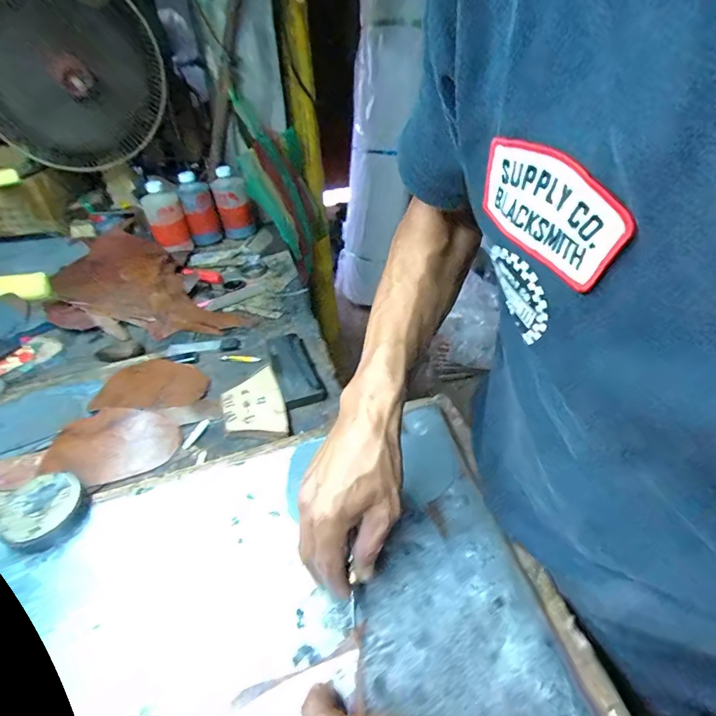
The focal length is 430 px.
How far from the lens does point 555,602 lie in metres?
0.339

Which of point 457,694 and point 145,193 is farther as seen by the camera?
point 145,193

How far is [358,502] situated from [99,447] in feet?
1.261

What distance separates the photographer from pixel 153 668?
13.44 inches

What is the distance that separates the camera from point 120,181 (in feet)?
3.423

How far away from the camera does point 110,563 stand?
1.355 feet

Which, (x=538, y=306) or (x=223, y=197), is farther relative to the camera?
(x=223, y=197)

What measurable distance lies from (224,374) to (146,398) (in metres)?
0.104

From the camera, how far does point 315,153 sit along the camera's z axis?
1.162 metres

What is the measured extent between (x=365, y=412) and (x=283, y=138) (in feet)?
2.932

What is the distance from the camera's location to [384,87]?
172.3 centimetres

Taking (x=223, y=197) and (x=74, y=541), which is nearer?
(x=74, y=541)

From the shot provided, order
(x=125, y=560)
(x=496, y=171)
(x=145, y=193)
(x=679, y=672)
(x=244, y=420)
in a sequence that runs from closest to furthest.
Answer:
(x=496, y=171) → (x=679, y=672) → (x=125, y=560) → (x=244, y=420) → (x=145, y=193)

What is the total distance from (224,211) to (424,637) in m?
0.928

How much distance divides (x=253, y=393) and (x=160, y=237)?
20.79 inches

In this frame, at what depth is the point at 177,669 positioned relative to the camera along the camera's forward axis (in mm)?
339

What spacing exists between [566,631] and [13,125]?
119.2cm

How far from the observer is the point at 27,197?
916 mm

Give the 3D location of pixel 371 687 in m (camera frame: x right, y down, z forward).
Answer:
(0.010, 0.237, 0.312)

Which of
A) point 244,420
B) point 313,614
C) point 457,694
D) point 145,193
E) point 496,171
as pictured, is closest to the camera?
point 496,171

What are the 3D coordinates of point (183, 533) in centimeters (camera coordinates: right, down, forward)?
(-17.1, 17.1, 42.2)

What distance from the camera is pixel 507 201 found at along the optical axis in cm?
21.3

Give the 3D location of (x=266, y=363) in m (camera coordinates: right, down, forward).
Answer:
(-0.131, 0.008, 0.622)
